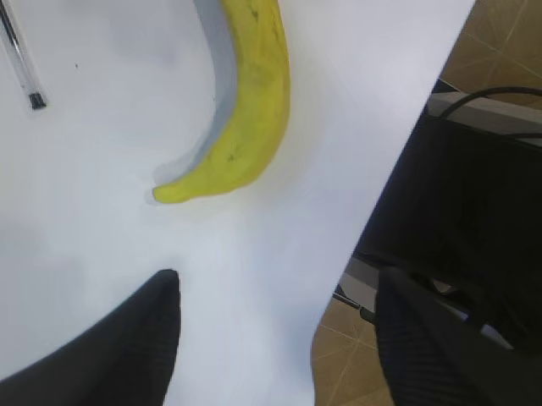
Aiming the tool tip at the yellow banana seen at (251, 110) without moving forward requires 0.02 metres left and 0.03 metres up.
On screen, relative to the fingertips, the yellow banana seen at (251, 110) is higher.
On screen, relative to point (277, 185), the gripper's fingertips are lower.
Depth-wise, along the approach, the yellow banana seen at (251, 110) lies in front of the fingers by 0.15 metres.
